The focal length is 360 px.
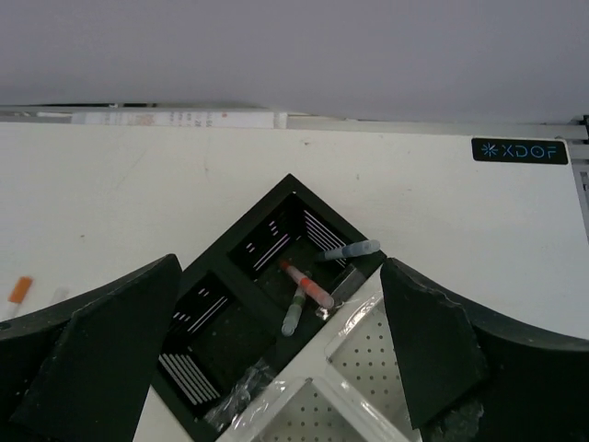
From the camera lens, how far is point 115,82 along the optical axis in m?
0.499

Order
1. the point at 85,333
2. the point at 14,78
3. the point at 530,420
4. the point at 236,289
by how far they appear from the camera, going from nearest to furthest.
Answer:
1. the point at 530,420
2. the point at 85,333
3. the point at 236,289
4. the point at 14,78

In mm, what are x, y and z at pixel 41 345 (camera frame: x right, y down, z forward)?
(-49, 23, 70)

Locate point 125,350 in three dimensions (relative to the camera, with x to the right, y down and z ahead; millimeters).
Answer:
(-49, 36, 104)

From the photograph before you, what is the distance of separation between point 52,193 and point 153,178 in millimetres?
137

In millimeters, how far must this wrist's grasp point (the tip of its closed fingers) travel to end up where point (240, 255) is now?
162

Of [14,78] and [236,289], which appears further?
[14,78]

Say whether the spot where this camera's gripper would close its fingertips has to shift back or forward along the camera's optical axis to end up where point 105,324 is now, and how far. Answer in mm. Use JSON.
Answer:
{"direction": "back", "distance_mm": 56}

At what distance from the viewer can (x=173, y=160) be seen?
0.476 m

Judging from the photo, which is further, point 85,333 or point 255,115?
point 255,115

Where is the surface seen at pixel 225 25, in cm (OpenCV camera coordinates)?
(-7.7, -22.2, 39.4)

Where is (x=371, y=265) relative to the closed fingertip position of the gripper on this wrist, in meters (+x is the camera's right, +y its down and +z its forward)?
(0.064, 0.013, 0.123)

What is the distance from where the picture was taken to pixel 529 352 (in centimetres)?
5.9

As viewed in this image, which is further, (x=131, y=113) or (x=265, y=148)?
(x=131, y=113)

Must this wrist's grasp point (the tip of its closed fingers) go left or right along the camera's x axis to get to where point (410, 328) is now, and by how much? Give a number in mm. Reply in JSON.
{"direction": "right", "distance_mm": 44}

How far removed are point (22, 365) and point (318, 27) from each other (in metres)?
0.406

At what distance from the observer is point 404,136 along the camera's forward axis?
1.513 feet

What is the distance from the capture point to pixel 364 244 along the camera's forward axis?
0.801 feet

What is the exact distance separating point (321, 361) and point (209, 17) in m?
0.366

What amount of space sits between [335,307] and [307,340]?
0.031 meters

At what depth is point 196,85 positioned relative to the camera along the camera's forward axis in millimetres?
487

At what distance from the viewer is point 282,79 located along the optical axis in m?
0.460

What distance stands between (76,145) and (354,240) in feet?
1.425

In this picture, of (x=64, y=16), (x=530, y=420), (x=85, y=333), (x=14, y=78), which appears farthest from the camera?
(x=14, y=78)

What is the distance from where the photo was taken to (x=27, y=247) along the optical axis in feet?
1.465

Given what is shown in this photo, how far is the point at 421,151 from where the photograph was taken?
451mm

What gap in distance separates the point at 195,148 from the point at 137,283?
1.301 ft
